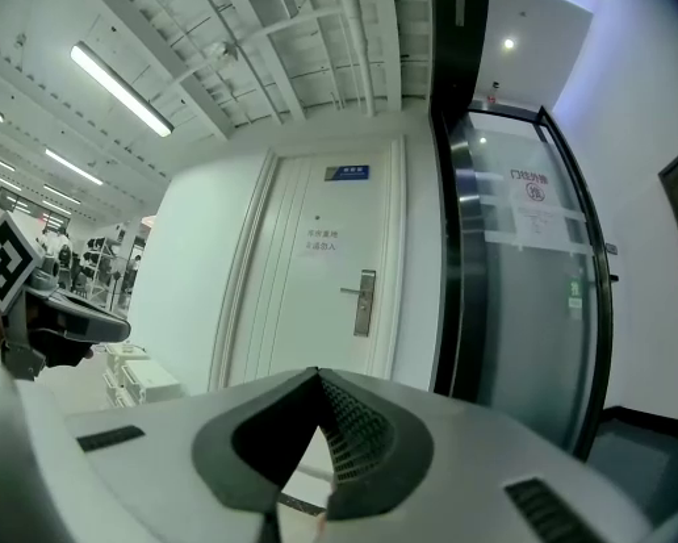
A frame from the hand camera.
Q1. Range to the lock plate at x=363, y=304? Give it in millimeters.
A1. About 1018 millimeters.

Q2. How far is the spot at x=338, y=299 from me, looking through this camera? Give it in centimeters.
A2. About 106 centimeters.

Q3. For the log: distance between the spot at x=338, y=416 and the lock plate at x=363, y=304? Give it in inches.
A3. About 37 inches.

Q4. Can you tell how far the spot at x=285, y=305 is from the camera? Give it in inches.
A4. About 43 inches.

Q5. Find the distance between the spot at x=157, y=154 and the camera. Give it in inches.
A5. About 77 inches.

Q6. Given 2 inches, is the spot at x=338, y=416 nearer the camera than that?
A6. No.

